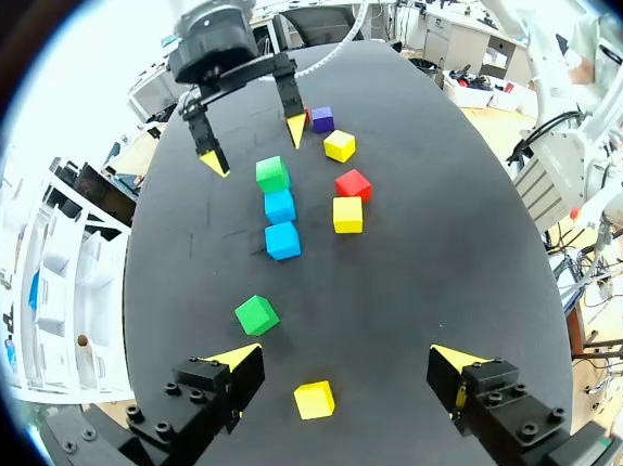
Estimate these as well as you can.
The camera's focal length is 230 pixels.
estimated width of the red cube at 352,184: 4.2 centimetres
farther of the yellow cube at 340,145 and the green cube at 255,314: The yellow cube
sensor-to-blue cube at 282,235 distance: 23.5 centimetres
the blue cube at 282,235 measured width: 3.5 centimetres
